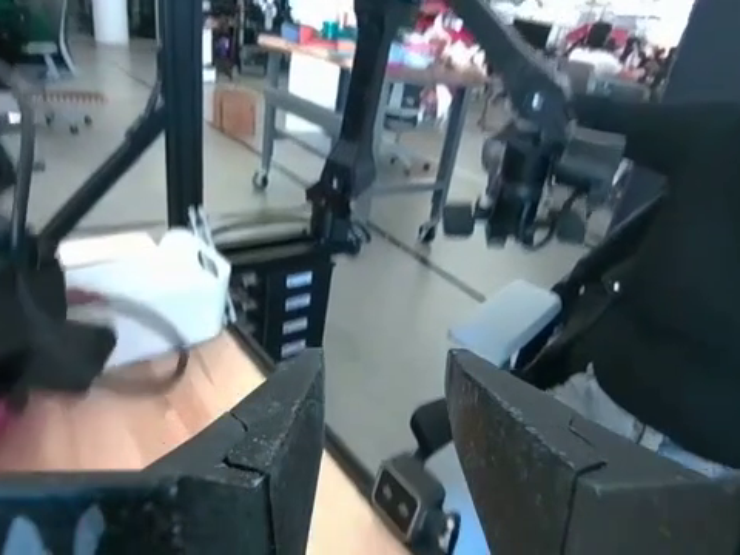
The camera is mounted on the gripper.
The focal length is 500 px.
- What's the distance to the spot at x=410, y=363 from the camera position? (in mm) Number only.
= 2027
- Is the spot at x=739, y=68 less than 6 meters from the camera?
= Yes.
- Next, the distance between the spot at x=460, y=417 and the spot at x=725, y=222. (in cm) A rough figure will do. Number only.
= 63
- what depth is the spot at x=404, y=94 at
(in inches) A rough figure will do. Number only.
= 138
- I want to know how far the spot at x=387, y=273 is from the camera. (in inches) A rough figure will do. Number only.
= 106
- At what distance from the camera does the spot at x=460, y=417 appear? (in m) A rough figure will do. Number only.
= 0.10
